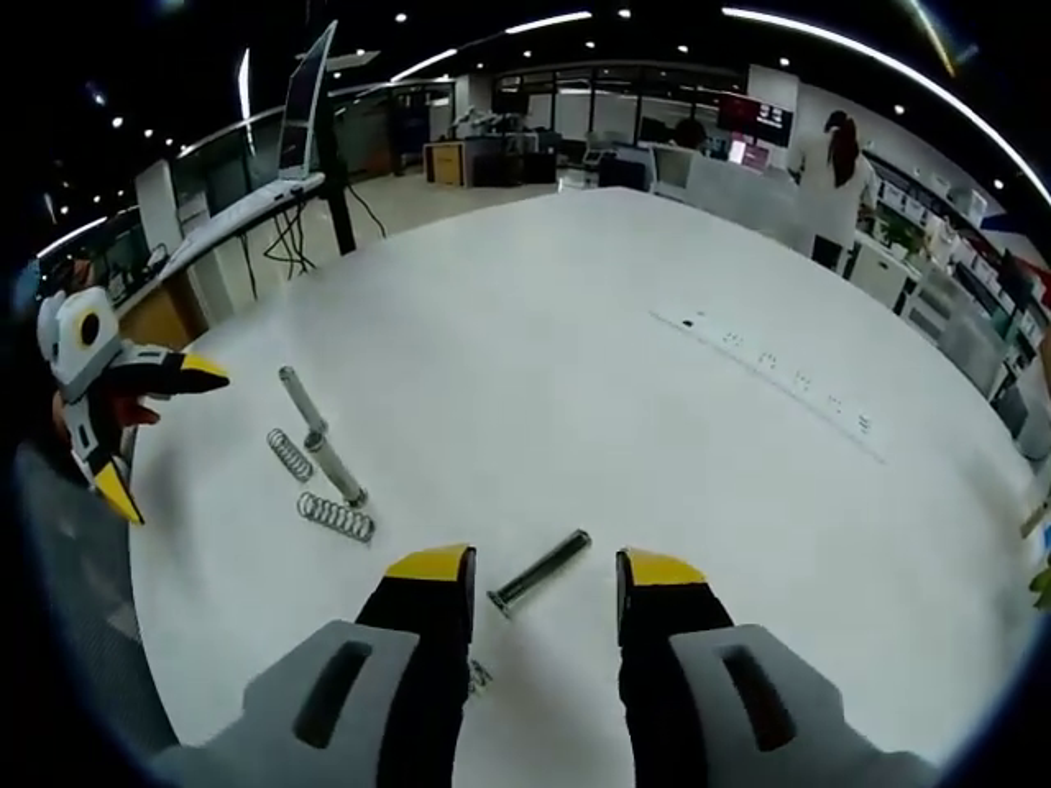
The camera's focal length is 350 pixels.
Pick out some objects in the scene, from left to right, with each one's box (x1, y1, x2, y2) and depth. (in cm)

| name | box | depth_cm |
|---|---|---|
| metal spring | [266, 428, 314, 483] | 20.1 |
| metal bolt | [279, 366, 327, 435] | 18.2 |
| metal spring | [297, 492, 374, 543] | 17.5 |
| metal bolt | [304, 432, 368, 509] | 14.5 |
| wooden cabinet | [425, 143, 466, 187] | 413.5 |
| metal spring | [468, 658, 493, 696] | 12.2 |
| metal bolt | [488, 529, 591, 619] | 16.0 |
| computer monitor | [639, 117, 672, 143] | 358.2 |

